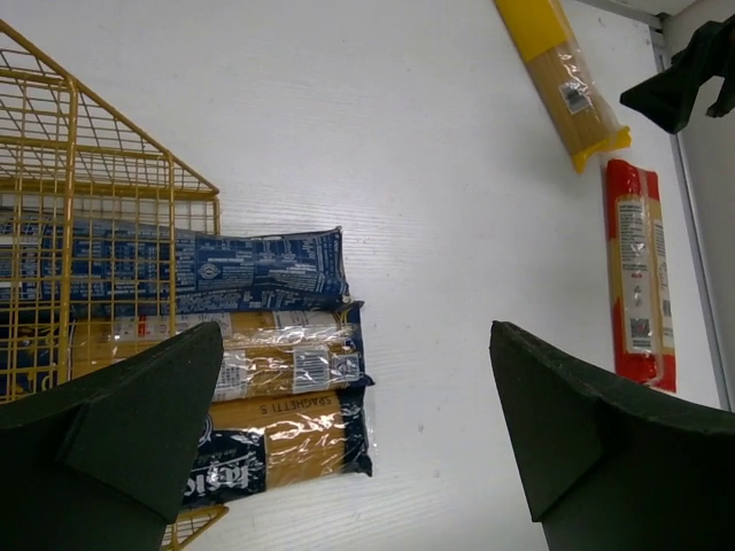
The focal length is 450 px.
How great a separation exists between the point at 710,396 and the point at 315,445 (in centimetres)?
57.9

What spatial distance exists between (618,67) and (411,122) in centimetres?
38.0

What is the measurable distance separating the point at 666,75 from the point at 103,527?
55.0 centimetres

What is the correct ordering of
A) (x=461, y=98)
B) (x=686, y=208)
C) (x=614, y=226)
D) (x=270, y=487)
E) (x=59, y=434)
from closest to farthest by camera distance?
1. (x=59, y=434)
2. (x=270, y=487)
3. (x=461, y=98)
4. (x=614, y=226)
5. (x=686, y=208)

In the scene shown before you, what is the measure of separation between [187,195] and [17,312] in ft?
0.49

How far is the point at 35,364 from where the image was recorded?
0.28m

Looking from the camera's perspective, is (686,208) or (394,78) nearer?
(394,78)

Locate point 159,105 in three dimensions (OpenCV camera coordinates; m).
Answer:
(-0.178, -0.149, 0.375)

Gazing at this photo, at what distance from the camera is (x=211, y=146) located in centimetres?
38.8

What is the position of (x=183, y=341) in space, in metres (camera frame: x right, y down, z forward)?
(-0.052, 0.016, 0.123)

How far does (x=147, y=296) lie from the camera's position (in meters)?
0.30

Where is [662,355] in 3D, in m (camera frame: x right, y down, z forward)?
(0.348, 0.087, 0.531)

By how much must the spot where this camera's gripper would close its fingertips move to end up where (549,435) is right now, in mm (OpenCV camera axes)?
(46, 19, -48)

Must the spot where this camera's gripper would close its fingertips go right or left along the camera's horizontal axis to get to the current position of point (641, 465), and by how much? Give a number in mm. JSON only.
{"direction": "right", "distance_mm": 46}

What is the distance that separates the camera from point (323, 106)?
438 millimetres

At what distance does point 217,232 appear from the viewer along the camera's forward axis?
1.235ft

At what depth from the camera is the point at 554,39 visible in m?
0.54

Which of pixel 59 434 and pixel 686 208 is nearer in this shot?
pixel 59 434

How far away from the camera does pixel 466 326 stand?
462mm

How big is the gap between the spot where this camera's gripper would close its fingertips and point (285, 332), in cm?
21.2

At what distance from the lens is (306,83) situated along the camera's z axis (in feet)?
1.43

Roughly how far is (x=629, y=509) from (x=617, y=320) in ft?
1.78

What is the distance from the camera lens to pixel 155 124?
14.63 inches

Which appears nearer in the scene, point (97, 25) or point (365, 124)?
point (97, 25)

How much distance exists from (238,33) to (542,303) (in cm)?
41.8

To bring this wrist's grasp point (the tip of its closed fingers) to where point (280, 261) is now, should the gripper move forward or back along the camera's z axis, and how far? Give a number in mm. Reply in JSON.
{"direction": "forward", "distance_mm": 180}

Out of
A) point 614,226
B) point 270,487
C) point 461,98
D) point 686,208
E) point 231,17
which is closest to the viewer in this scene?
point 270,487
